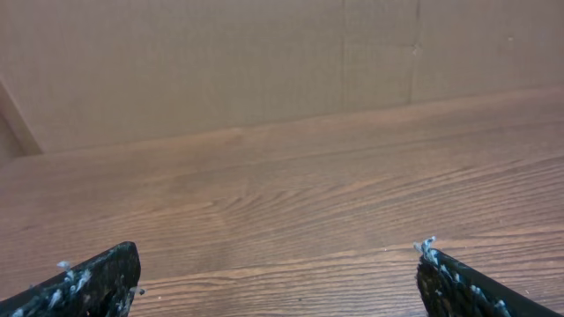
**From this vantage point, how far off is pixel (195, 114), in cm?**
around 59.8 cm

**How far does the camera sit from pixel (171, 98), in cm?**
around 57.8 cm

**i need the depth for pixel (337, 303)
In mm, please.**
around 251 mm

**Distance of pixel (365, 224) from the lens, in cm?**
around 33.0 cm

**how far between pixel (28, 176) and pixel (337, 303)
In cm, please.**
around 60.5 cm

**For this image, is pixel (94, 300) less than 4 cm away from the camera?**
nope

